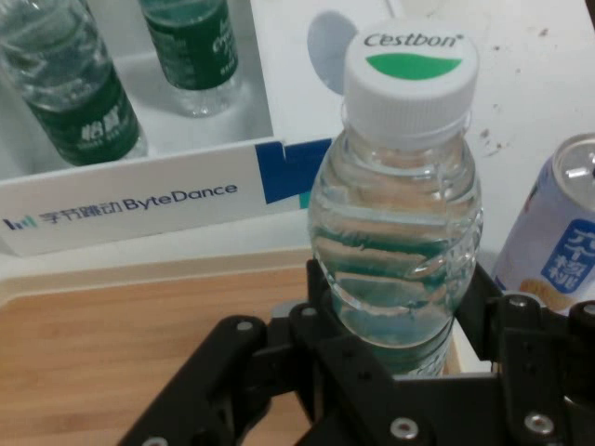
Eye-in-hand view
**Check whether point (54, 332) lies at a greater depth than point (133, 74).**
no

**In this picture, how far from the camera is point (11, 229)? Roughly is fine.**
0.37 meters

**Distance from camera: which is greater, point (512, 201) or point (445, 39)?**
point (512, 201)

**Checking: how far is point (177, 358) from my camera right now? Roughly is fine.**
0.35 meters

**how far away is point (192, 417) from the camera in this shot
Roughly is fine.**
0.11 meters

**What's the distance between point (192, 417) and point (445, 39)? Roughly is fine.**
0.10 meters

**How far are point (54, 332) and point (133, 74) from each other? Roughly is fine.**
0.24 meters

